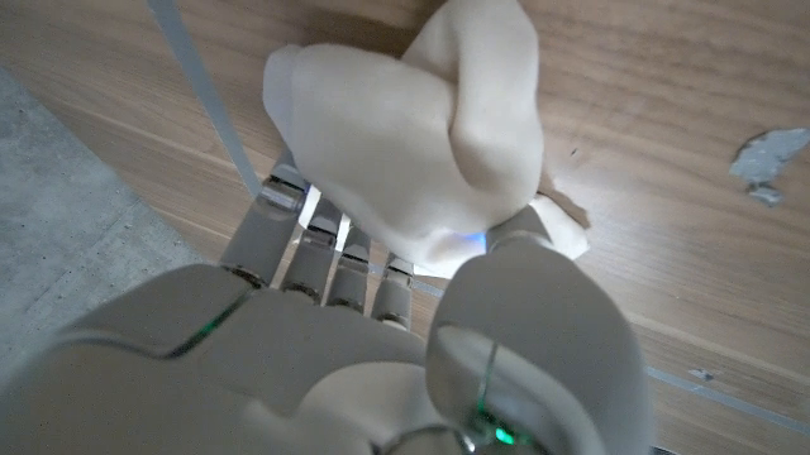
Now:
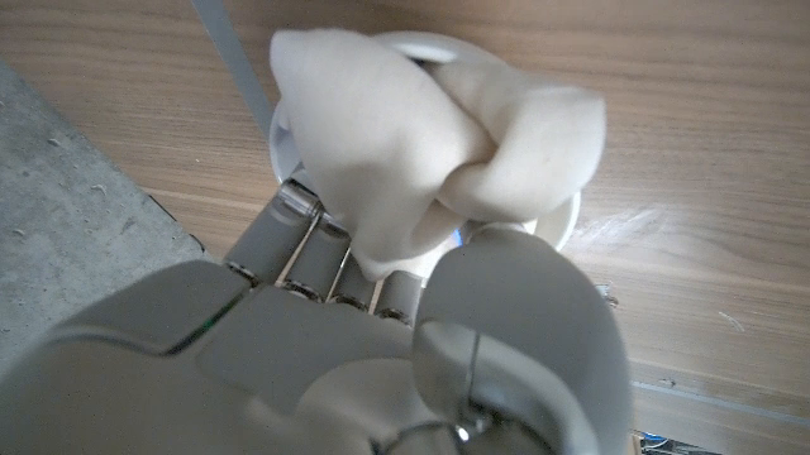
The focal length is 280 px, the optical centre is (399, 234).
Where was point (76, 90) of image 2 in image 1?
out of view
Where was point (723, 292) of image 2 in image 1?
out of view
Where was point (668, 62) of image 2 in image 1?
out of view
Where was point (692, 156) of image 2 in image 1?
out of view
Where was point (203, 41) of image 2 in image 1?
out of view
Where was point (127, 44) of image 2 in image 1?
out of view
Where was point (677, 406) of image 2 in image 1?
[679, 408]
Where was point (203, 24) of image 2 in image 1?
out of view
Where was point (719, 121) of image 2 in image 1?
out of view
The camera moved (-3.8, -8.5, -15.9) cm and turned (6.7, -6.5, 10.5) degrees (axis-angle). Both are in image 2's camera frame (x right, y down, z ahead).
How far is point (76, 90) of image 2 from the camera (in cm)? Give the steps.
Same point in image 1: out of view, so can't triangulate
Depth ≈ 22.6 cm
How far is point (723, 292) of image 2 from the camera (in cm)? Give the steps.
Same point in image 1: out of view, so can't triangulate
Depth ≈ 21.3 cm
